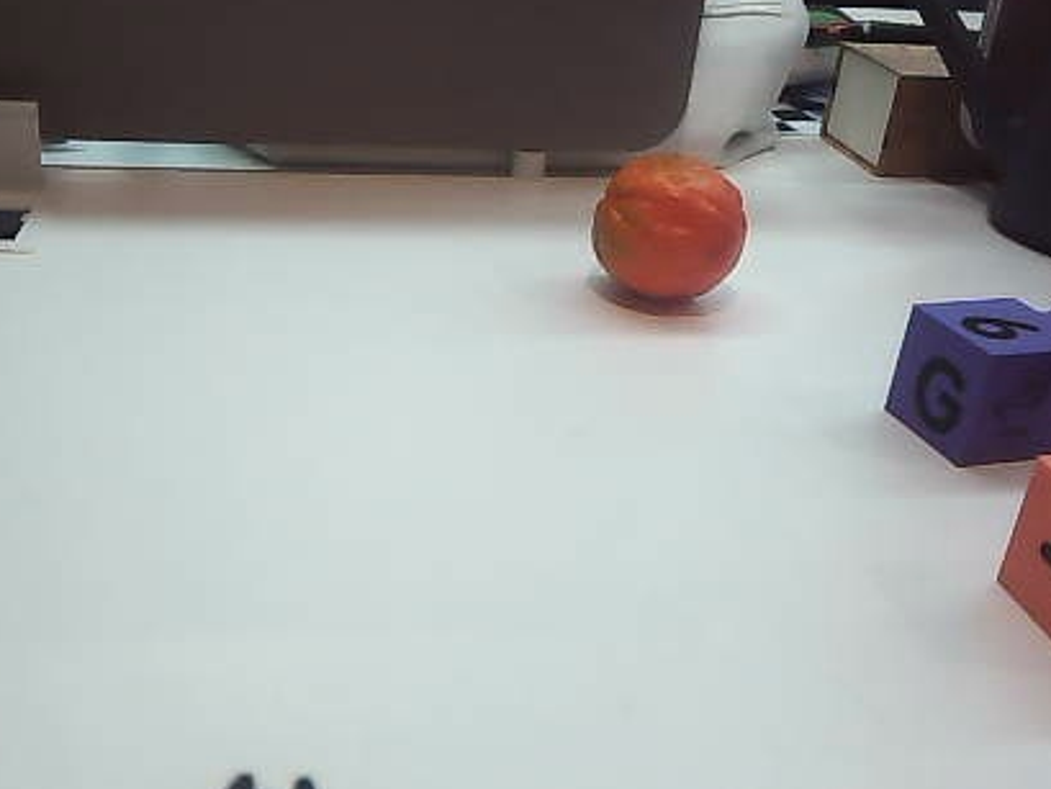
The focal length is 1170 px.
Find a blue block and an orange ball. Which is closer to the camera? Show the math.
Blue block: pixel (990, 381), depth ≈ 46.2 cm
Orange ball: pixel (669, 219), depth ≈ 57.8 cm
Depths: 46.2 < 57.8
Closer to the camera: blue block
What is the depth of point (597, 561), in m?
0.410
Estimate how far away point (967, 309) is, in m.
0.496
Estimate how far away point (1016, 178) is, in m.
0.735
